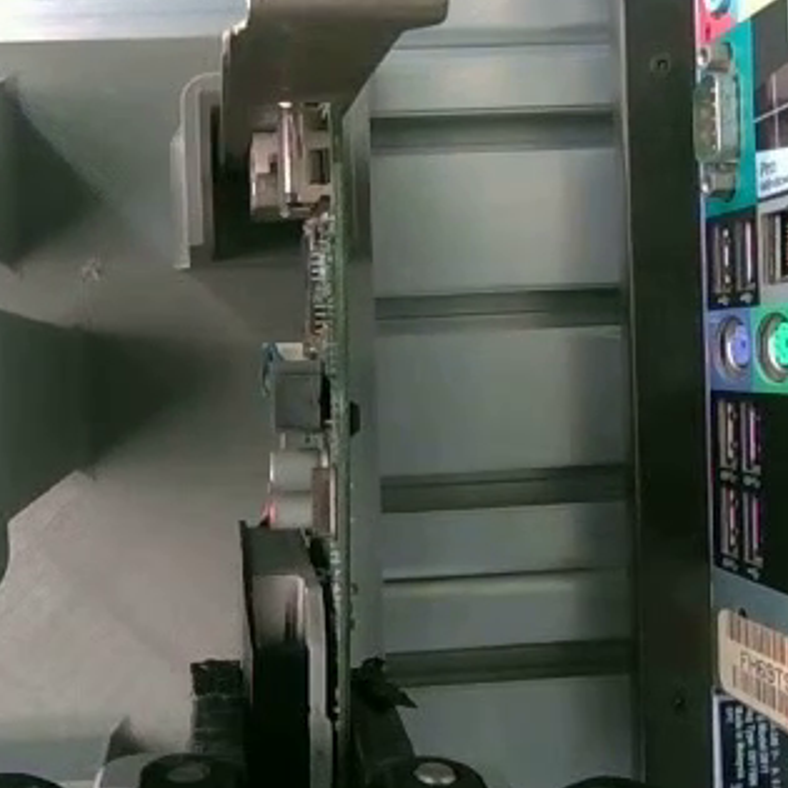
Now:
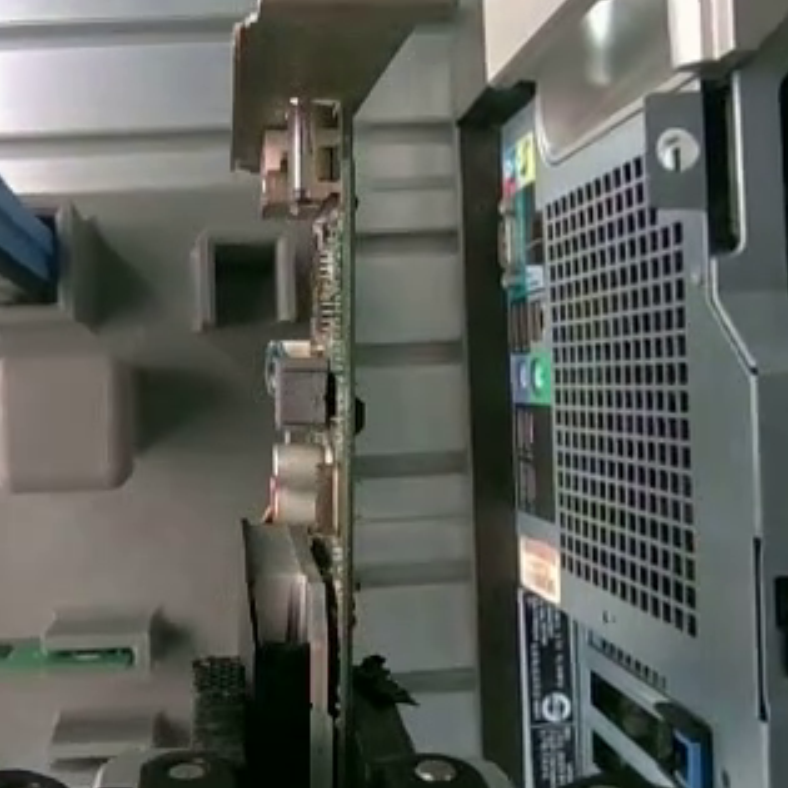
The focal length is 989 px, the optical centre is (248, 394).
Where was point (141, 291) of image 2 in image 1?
[90, 203]
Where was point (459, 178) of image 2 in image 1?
[620, 14]
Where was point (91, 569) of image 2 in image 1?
[12, 658]
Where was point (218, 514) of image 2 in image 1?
[220, 568]
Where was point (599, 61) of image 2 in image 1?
out of view
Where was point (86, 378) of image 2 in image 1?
out of view
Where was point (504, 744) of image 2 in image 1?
out of view
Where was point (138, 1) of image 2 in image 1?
out of view
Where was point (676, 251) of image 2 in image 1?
out of view
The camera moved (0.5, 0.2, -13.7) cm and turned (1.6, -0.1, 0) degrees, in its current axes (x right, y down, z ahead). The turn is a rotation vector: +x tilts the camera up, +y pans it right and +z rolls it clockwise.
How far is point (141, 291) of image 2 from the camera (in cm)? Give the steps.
Match in image 1: (90, 203)
Lens distortion: small
With the camera's turn undone = (90, 203) rotated by (-1.6, 0.1, 0) degrees = (93, 232)
Parallax in y = 232 − 291 = -59 px
Pixels from centre = 232 − 394 = -162 px
Depth = (focal length × move down − pixels from centre × move ahead) / parallax = (989 × 0.2 − (-162) × (-13.7)) / (-59) = (197.8 − 2219.4) / (-59) = -2021.6 / (-59) = 34.3 cm
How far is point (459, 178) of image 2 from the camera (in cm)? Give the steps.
Match in image 1: (620, 14)
Lens distortion: small
With the camera's turn undone = (620, 14) rotated by (-1.6, 0.1, 0) degrees = (618, 45)
Parallax in x = 618 − 459 = 159 px
Pixels from centre = 618 − 248 = 370 px
Depth = (focal length × move right − pixels from centre × move ahead) / parallax = (989 × 0.5 − 370 × (-13.7)) / 159 = (494.5 − (-5069)) / 159 = 5563.5 / 159 = 35.0 cm
